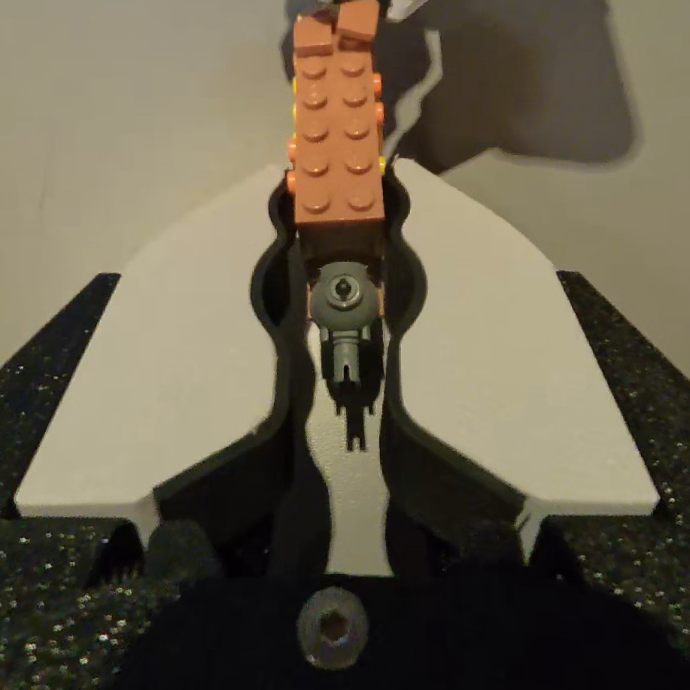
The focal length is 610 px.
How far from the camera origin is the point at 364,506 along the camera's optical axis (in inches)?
6.07

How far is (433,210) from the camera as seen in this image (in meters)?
0.11

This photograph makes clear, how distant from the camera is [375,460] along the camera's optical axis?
0.16m

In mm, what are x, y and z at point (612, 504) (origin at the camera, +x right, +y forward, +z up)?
(28, 68, -15)

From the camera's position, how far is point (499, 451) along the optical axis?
0.07 m

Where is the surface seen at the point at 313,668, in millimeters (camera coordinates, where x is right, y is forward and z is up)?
(-3, 54, -24)

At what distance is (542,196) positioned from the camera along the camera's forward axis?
171 mm

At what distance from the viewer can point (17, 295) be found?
15.9 centimetres

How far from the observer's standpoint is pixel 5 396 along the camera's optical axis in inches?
3.05

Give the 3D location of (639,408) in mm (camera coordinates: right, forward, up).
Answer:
(35, 76, -6)

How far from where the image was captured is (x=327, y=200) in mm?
105

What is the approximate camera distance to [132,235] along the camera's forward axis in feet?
0.54
